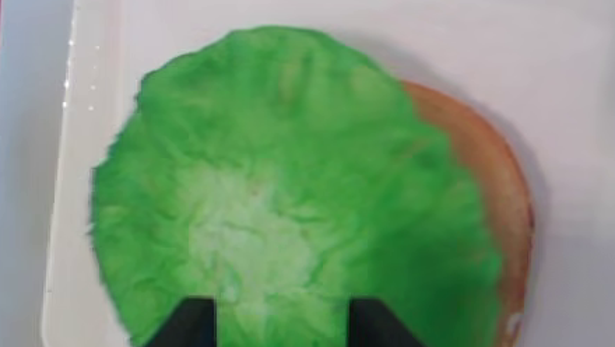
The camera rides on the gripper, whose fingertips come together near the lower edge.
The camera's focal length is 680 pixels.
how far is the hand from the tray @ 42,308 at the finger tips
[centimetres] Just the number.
16.4
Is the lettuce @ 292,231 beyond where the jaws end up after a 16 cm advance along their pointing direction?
Nope.
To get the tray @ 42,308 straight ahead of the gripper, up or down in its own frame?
down
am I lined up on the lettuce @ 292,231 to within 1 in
Yep.
